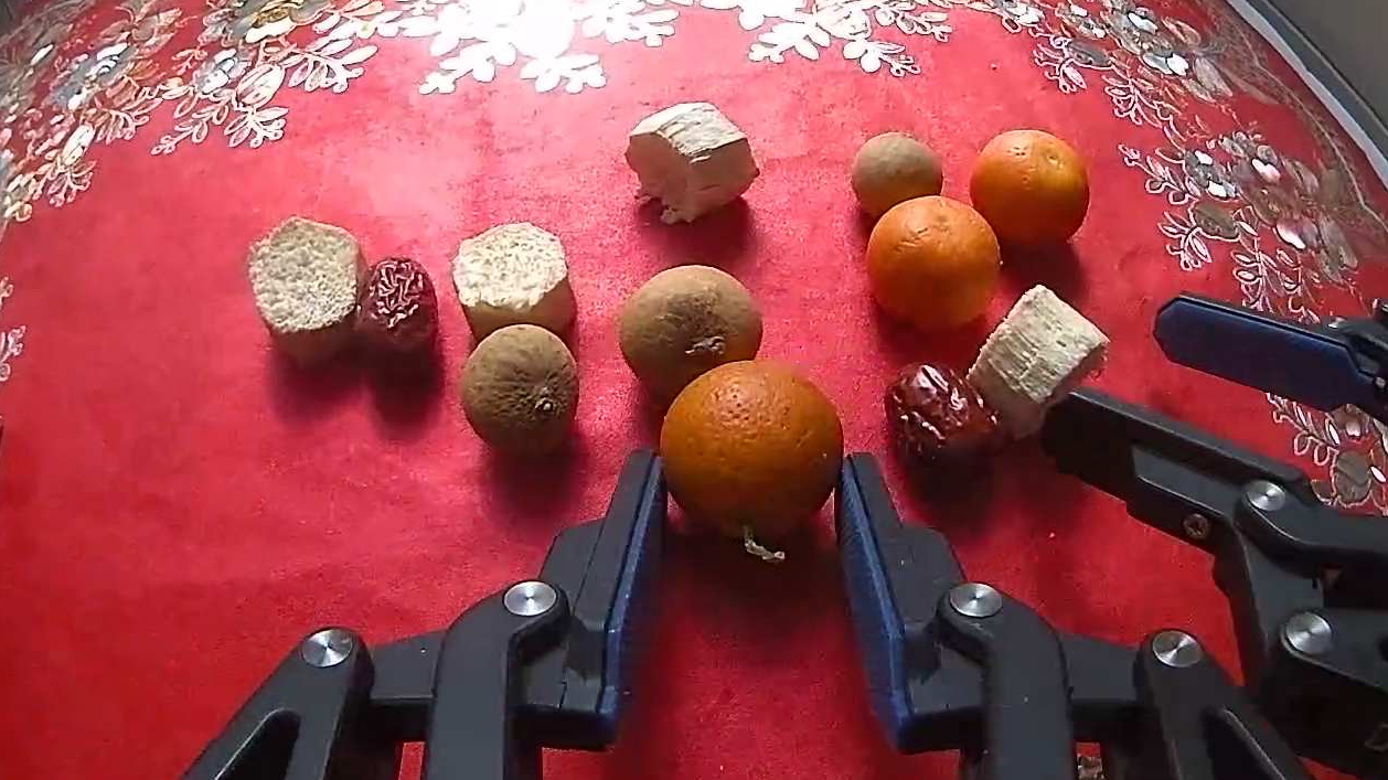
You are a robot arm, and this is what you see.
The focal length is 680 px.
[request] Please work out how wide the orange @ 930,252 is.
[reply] 3.1cm.
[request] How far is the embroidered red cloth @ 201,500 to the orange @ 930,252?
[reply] 17.6cm.
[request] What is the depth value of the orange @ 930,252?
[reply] 14.6cm.
